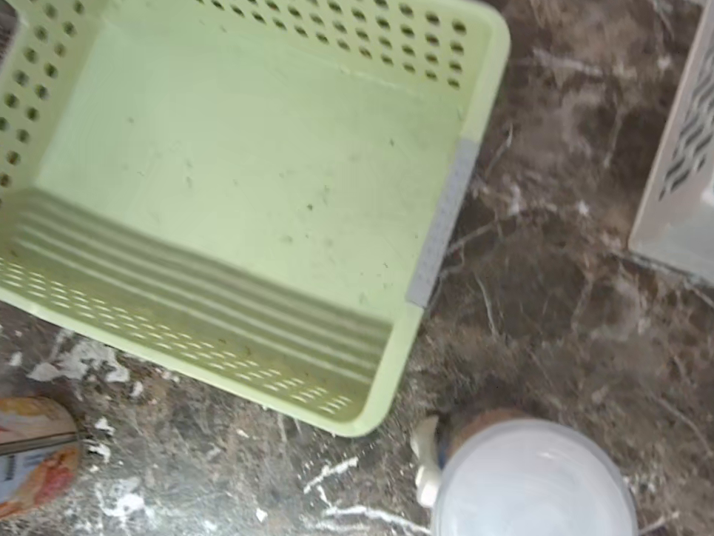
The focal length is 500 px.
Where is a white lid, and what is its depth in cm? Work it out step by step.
Pixel: (532, 520)
Opposite edges: (432, 533), (636, 533)
Span in the image = 636 - 432 = 204 px
Actual span ≈ 6.6 cm
Depth = focal length * actual span / span in the image = 500 * 6.6 / 204 = 16.2 cm
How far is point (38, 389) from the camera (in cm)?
32.6
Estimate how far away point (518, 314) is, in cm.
31.2
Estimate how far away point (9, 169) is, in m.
0.32
